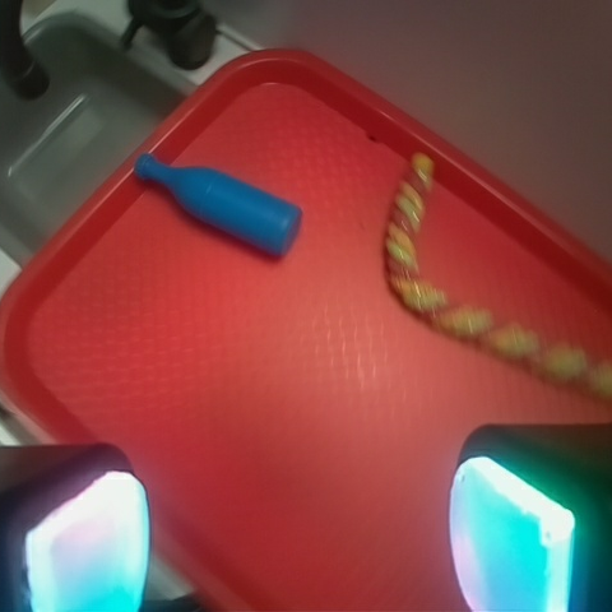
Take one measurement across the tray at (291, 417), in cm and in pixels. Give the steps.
True size ≈ 31.3 cm
Edges: (156, 550), (512, 194)
Size in the image = √((512 - 156)² + (550 - 194)²) = 503 px
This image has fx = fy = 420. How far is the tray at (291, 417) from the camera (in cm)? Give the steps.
Distance from the camera = focal length × true size / size in the image = 420 × 31.3 / 503 = 26.1 cm
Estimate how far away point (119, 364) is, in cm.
26.4
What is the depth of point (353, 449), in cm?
25.3
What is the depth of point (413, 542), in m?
0.24
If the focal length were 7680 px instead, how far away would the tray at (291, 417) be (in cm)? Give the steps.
Distance from the camera = focal length × true size / size in the image = 7680 × 31.3 / 503 = 477.9 cm
